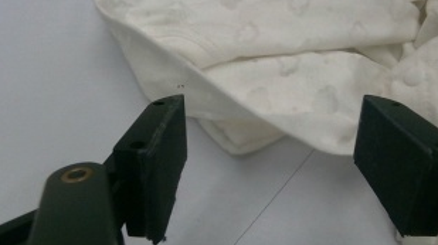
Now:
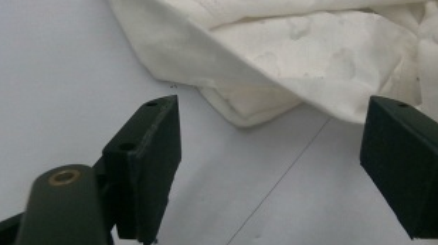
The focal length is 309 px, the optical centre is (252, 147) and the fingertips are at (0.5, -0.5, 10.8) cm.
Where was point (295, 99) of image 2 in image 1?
[280, 132]
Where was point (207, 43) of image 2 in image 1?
[203, 82]
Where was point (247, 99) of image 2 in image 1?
[240, 130]
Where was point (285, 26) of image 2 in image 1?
[276, 64]
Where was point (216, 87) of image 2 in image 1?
[212, 119]
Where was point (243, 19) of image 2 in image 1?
[237, 58]
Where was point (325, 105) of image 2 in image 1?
[308, 138]
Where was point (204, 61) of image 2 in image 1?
[202, 97]
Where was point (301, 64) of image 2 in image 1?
[289, 98]
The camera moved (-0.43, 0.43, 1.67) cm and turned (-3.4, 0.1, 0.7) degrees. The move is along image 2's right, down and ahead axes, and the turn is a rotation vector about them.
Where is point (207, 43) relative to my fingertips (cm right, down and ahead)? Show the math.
In image 1: (203, 82)
Lens distortion: small
Corrected for the turn = (203, 82) rotated by (3.4, -0.1, -0.7) degrees = (201, 63)
Disparity in y = 63 - 43 = 20 px
Pixels from centre = 63 - 147 = -84 px
Depth = (focal length * move down - pixels from centre * move ahead) / disparity = (309 * 0.43 - (-84) * 1.67) / 20 = (132.87 - (-140.28)) / 20 = 273.15 / 20 = 13.7 cm
Right of the camera = (x - centre x) * depth / focal length = (207 - 252) * 13.7 / 309 = -2.0 cm
Down from the camera = (y - centre y) * depth / focal length = (43 - 147) * 13.7 / 309 = -4.6 cm
Offset = (right, down, depth) - fingertips = (-2.0, -4.6, 13.7) - (0.5, -0.5, 10.8) = (-2.5, -4.1, 2.9) cm
Would the fingertips close on that exact spot? no
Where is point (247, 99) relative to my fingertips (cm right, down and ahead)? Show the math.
In image 1: (240, 130)
Lens distortion: small
Corrected for the turn = (240, 130) rotated by (3.4, -0.1, -0.7) degrees = (239, 112)
Disparity in y = 112 - 99 = 13 px
Pixels from centre = 112 - 147 = -35 px
Depth = (focal length * move down - pixels from centre * move ahead) / disparity = (309 * 0.43 - (-35) * 1.67) / 13 = (132.87 - (-58.45)) / 13 = 191.32 / 13 = 14.7 cm
Right of the camera = (x - centre x) * depth / focal length = (247 - 252) * 14.7 / 309 = -0.2 cm
Down from the camera = (y - centre y) * depth / focal length = (99 - 147) * 14.7 / 309 = -2.3 cm
Offset = (right, down, depth) - fingertips = (-0.2, -2.3, 14.7) - (0.5, -0.5, 10.8) = (-0.7, -1.8, 3.9) cm
Would the fingertips close on that exact spot? no
